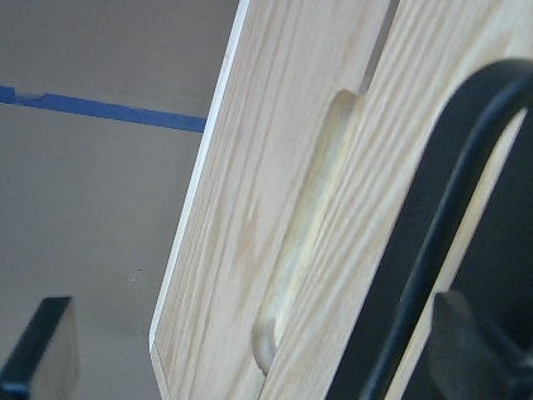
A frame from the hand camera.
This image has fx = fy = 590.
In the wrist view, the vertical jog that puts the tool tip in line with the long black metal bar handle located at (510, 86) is 6.2 cm up.
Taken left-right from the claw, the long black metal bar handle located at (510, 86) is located 4.9 cm right.
